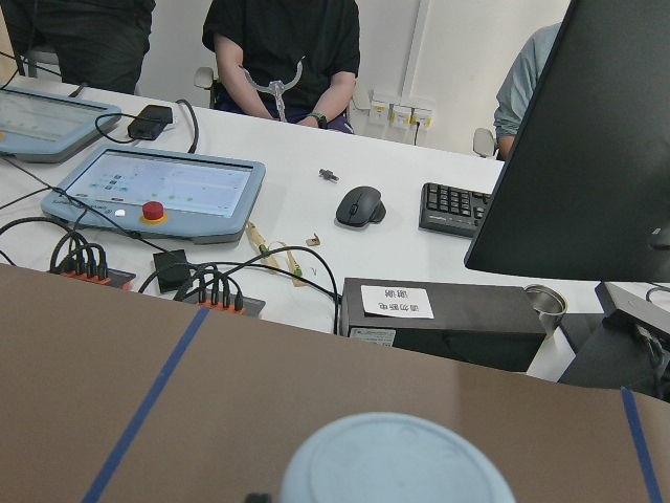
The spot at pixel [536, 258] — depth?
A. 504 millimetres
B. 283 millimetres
A.
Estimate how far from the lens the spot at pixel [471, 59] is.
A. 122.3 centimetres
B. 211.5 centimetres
B.
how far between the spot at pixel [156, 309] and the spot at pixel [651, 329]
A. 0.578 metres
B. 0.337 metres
A.
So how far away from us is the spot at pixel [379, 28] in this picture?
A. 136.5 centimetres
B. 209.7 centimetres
B.
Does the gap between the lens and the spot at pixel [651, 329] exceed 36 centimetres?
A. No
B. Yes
B.
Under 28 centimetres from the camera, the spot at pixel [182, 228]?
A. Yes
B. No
B.
